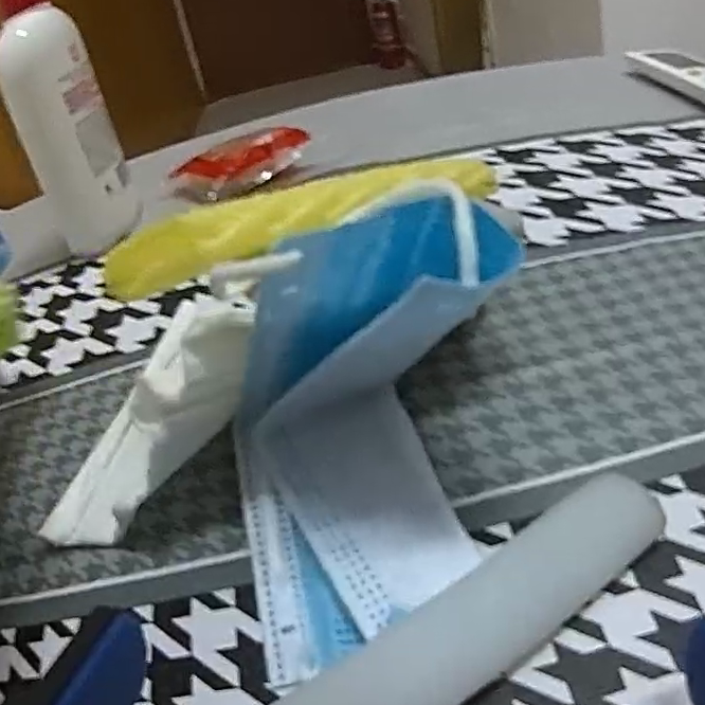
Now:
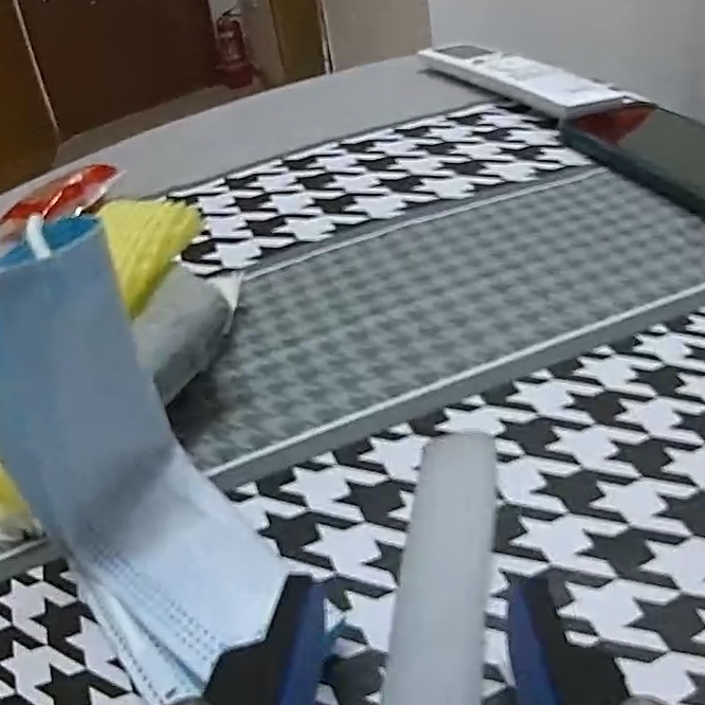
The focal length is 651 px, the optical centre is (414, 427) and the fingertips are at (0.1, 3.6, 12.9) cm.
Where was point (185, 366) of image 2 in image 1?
[425, 371]
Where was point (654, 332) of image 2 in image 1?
out of view
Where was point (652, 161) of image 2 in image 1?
out of view
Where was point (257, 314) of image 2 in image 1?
[495, 321]
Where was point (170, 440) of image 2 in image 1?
[419, 456]
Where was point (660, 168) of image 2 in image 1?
out of view
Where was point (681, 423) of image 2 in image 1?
out of view
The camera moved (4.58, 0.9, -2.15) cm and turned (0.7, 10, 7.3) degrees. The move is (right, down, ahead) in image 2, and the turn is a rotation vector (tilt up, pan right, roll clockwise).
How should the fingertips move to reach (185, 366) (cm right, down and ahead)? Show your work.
In image 1: (425, 371)
Lens distortion: too large to triangulate
Depth by eye ≈ 19.0 cm
Right of the camera ≈ -7.0 cm
Down from the camera ≈ -1.9 cm
From the fingertips = (right, down, depth) - fingertips = (-7.0, -1.9, 19.0) - (0.1, 3.6, 12.9) = (-7.1, -5.5, 6.1) cm
Would the fingertips close on that exact spot? no
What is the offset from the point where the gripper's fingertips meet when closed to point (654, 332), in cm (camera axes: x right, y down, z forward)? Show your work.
In image 1: out of view, so can't triangulate
Depth by eye ≈ 21.5 cm
Right of the camera ≈ 8.4 cm
Down from the camera ≈ -3.3 cm
From the fingertips = (right, down, depth) - fingertips = (8.4, -3.3, 21.5) - (0.1, 3.6, 12.9) = (8.3, -6.9, 8.6) cm
Would the fingertips close on that exact spot? no
